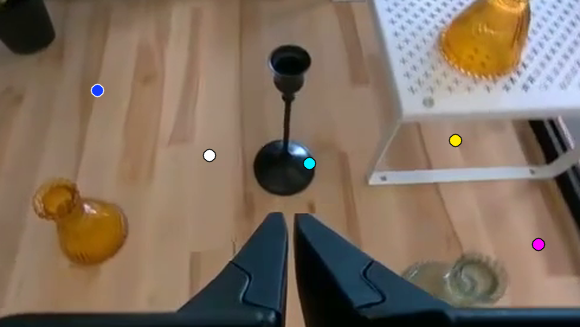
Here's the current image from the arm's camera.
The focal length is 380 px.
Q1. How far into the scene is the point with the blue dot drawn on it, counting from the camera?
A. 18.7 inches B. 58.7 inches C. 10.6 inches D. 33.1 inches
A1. A

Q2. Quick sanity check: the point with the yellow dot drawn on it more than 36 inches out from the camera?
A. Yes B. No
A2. B

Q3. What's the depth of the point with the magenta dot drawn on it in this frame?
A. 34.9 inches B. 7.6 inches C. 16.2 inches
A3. C

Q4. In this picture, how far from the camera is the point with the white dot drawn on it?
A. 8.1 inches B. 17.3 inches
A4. B

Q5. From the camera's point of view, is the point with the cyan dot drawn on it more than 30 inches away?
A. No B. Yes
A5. A

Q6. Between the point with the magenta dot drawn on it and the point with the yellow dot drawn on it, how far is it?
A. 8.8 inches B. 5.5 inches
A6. B

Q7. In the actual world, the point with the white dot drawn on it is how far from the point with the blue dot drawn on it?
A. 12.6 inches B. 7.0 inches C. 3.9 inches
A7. B

